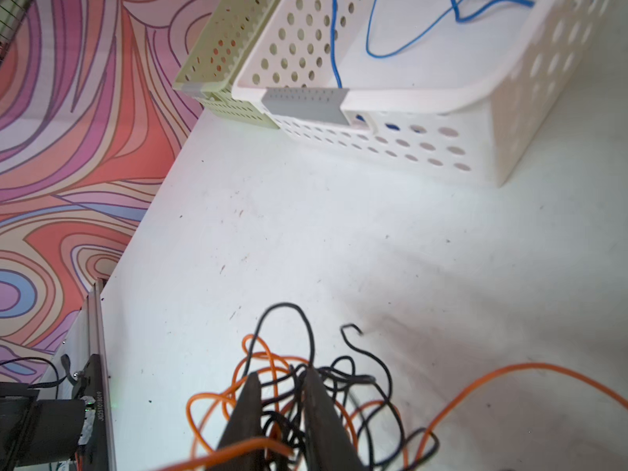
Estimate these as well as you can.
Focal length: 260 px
Of the table at pixel (324, 244) and the white basket at pixel (426, 106), the one nearer the lens is the white basket.
Measured from the camera, the spot at (455, 317) is 15 cm away.
Measured from the camera, the spot at (553, 296) is 13 cm away.
The distance from the camera to the spot at (150, 284) is 37 cm.
Along the camera's viewing axis, the spot at (188, 106) is 54 cm out.
